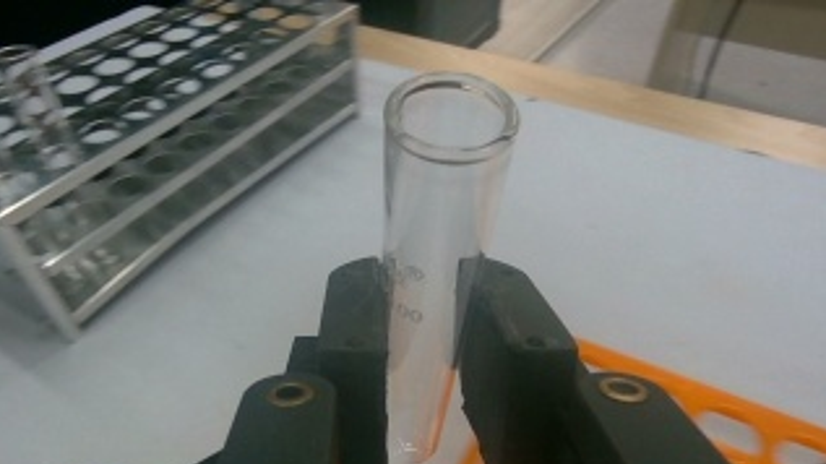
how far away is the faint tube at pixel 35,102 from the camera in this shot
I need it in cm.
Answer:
22.4cm
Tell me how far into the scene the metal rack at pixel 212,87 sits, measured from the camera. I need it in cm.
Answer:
27.6cm
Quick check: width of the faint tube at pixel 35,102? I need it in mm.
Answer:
17mm
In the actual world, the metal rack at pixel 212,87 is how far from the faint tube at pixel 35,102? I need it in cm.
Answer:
8.0cm
